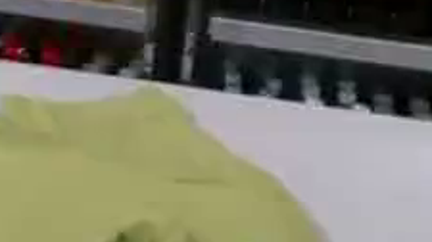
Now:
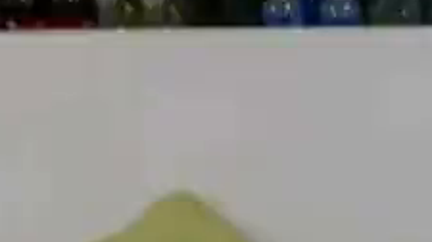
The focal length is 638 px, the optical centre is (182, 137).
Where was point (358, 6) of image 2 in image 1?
hidden
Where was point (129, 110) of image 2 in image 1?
[106, 112]
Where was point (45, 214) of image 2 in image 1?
[52, 146]
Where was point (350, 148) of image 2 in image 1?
[230, 145]
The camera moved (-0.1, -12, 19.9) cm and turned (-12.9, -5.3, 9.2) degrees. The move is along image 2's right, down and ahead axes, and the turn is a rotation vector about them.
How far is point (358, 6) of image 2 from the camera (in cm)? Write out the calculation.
Same point in image 1: hidden, so can't triangulate
Depth by eye ~ 88.7 cm
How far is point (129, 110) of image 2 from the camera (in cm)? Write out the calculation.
Same point in image 1: (106, 112)
Lens distortion: small
Without the rotation = (106, 112) rotated by (12.9, 5.3, -9.2) degrees = (149, -26)
Parallax in y = -26 - 110 = -136 px
Pixels from centre = -26 - 137 = -163 px
Depth = (focal length * move down - pixels from centre * move ahead) / parallax = (638 * (-12) - (-163) * 19.9) / (-136) = (-7656 - (-3243.7)) / (-136) = -4412.3 / (-136) = 32.4 cm
